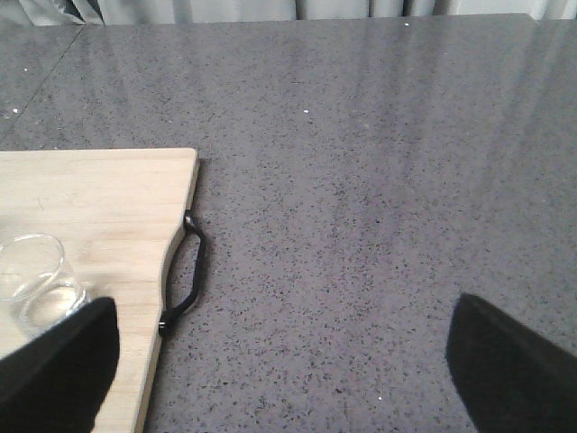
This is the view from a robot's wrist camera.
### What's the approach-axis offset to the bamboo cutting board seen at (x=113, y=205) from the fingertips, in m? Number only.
0.258

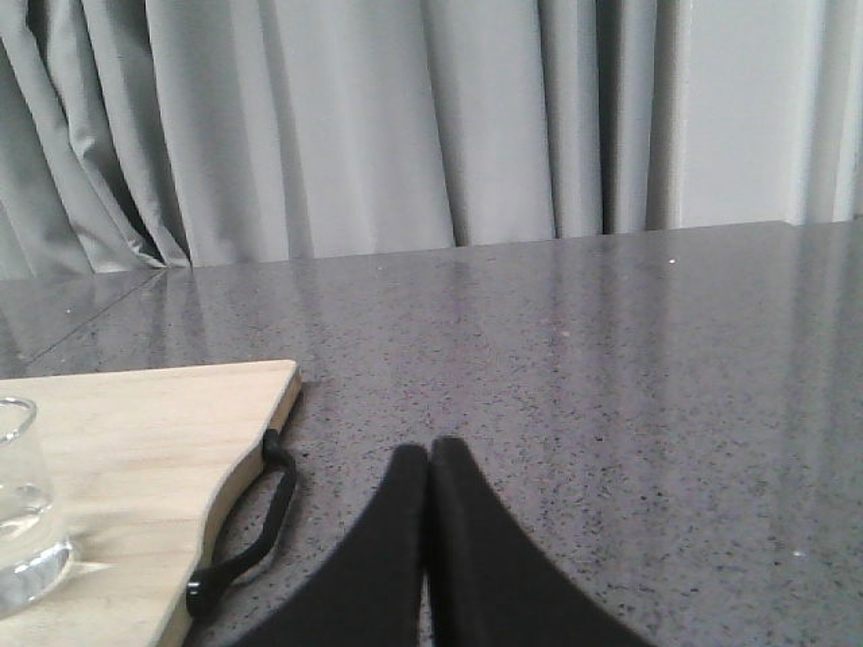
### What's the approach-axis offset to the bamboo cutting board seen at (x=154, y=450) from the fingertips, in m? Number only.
0.177

